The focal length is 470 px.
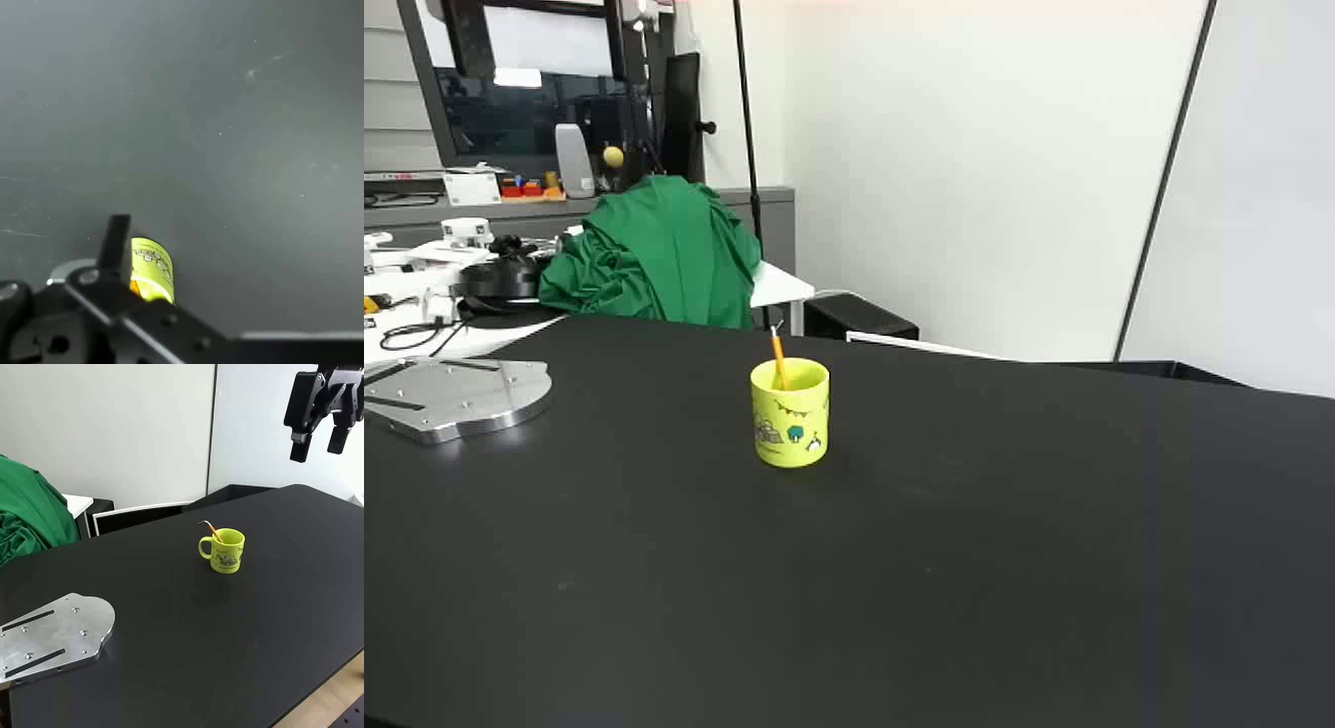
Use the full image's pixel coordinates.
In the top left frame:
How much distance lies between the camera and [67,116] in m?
0.512

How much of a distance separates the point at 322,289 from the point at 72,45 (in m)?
0.423

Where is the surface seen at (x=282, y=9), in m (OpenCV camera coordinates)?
(0.104, -0.179, 0.483)

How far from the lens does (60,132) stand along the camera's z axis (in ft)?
1.702

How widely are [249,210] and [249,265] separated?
0.073 metres

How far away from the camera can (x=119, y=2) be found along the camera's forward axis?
47.5 cm

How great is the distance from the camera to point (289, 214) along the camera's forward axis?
56.2cm

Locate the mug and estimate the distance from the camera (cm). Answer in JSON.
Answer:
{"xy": [154, 259], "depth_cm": 52.4}

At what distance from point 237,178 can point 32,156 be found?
0.777ft

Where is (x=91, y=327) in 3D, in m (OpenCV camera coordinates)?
(-0.021, 0.034, 0.109)

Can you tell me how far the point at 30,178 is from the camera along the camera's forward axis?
21.09 inches

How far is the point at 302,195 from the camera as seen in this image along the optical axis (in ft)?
1.819

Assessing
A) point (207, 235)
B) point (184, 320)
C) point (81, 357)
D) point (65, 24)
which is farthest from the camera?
point (207, 235)

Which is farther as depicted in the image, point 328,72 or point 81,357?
point 328,72

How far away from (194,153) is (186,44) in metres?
0.120

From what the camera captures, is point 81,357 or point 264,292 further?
point 264,292

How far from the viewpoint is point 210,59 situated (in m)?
0.497

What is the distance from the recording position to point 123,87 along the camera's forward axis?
1.654 ft
